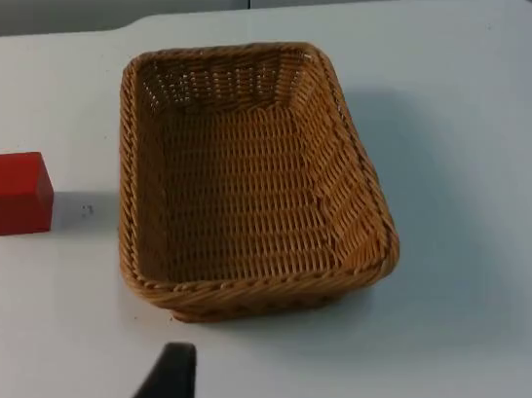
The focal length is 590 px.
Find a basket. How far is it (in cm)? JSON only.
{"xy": [255, 214], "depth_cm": 52.6}
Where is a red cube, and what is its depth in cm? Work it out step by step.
Pixel: (13, 195)
Opposite edges: (10, 154), (16, 234)
Apparent size = sqrt((16 - 10)^2 + (234 - 154)^2) = 80 px
Real size: about 6.8 cm
Depth = focal length * real size / apparent size = 590 * 6.8 / 80 = 50.1 cm
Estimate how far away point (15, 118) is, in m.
0.628
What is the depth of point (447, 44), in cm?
70.0
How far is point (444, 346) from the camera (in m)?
0.442
